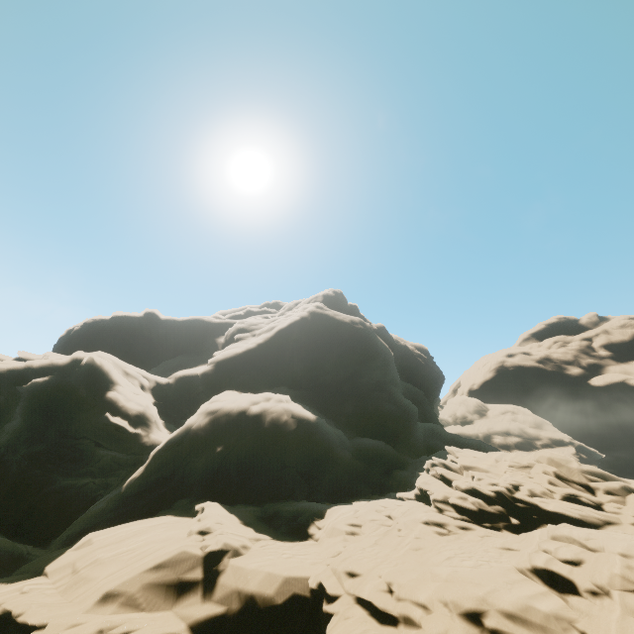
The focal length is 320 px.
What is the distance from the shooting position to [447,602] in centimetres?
767

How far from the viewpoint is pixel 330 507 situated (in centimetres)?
1684

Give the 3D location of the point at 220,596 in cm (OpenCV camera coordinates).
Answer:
(-320, 926, 1049)

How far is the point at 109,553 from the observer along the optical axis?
12617mm

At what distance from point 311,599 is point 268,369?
2473 cm

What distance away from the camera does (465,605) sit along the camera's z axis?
752 centimetres

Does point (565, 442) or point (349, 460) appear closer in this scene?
point (349, 460)

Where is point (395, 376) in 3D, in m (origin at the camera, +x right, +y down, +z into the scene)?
(11.00, 8.37, 44.28)

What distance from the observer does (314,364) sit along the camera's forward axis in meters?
35.5

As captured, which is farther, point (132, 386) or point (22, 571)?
point (132, 386)

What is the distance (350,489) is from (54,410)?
20.2 m

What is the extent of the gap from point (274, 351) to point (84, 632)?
27592 mm

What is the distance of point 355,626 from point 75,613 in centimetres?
845

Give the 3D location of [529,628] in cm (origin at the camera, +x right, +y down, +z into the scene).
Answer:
(481, 705, 718)

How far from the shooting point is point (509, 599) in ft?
25.4

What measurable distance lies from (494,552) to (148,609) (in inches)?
452

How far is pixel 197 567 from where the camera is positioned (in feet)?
37.5

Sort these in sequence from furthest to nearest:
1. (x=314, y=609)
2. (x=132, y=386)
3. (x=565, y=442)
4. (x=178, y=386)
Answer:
(x=565, y=442) → (x=178, y=386) → (x=132, y=386) → (x=314, y=609)

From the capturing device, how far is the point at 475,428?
3063 inches

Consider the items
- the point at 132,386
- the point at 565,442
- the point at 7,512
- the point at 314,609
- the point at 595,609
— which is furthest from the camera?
the point at 565,442

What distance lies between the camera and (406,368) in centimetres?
5781

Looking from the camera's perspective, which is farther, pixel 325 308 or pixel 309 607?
pixel 325 308

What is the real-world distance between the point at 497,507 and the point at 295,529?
923 centimetres
